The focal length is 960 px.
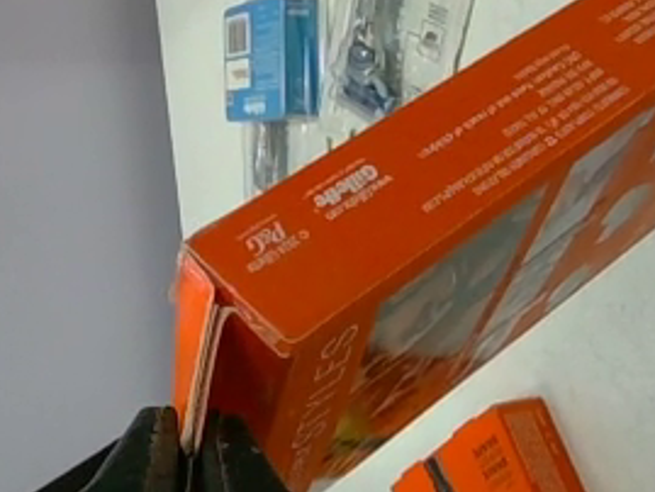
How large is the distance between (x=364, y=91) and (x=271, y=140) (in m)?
0.114

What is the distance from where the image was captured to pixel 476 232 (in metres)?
0.154

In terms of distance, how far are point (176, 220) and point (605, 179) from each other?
0.645 m

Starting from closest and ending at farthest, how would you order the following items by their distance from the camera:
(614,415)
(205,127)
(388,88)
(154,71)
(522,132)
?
(522,132) → (614,415) → (388,88) → (205,127) → (154,71)

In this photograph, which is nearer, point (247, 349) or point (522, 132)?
point (247, 349)

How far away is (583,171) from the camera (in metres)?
0.172

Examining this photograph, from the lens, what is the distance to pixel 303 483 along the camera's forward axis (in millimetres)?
184

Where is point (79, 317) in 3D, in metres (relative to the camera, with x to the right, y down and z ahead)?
(-0.201, 0.058, 0.758)

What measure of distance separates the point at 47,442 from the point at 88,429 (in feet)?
0.115

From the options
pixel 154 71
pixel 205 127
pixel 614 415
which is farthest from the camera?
pixel 154 71

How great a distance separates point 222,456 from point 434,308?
0.193 feet

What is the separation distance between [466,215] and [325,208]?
2.1 cm

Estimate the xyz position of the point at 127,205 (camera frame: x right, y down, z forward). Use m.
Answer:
(-0.166, -0.034, 0.787)

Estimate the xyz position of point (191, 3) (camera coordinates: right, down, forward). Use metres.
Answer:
(-0.101, -0.178, 0.709)

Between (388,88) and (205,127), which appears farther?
(205,127)

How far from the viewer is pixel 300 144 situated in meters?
0.574

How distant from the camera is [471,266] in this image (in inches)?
6.44

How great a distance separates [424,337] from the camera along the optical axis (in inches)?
6.83

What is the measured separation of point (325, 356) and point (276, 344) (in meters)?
0.012

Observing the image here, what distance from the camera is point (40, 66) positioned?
2.501 ft

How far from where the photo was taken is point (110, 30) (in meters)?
0.795

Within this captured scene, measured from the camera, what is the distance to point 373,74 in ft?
1.593

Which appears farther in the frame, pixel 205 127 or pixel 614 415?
pixel 205 127
